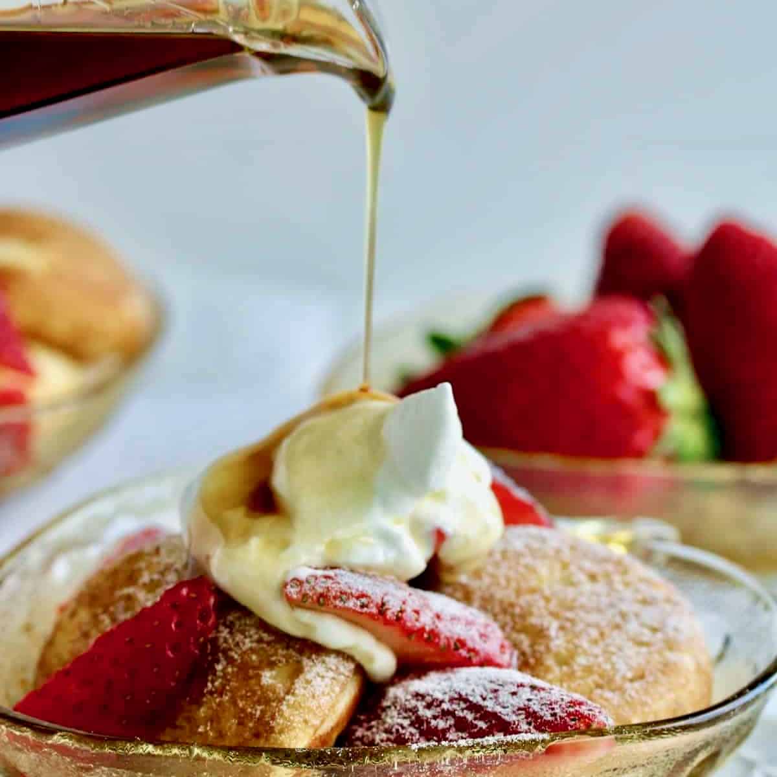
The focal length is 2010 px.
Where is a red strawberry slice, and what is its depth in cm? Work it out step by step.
Location: (469, 709)
Edge pixels: (354, 716), (597, 704)
Apparent size = √((597 − 354)² + (716 − 704)²) = 243 px
Actual size ≈ 2.7 cm
Depth = focal length × actual size ÷ apparent size = 2010 × 2.7 ÷ 243 = 22.3 cm
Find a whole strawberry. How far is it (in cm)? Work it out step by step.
Location: (582, 387)
Edge pixels: (407, 384), (700, 394)
Apparent size = √((700 − 407)² + (394 − 384)²) = 293 px
Actual size ≈ 5.3 cm
Depth = focal length × actual size ÷ apparent size = 2010 × 5.3 ÷ 293 = 36.4 cm
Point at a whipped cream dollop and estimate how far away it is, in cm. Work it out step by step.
Location: (346, 509)
Edge pixels: (202, 563), (482, 458)
Apparent size = √((482 − 202)² + (563 − 458)²) = 299 px
Actual size ≈ 3.5 cm
Depth = focal length × actual size ÷ apparent size = 2010 × 3.5 ÷ 299 = 23.5 cm
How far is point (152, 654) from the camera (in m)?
0.22
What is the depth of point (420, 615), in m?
0.23
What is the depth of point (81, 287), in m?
0.42
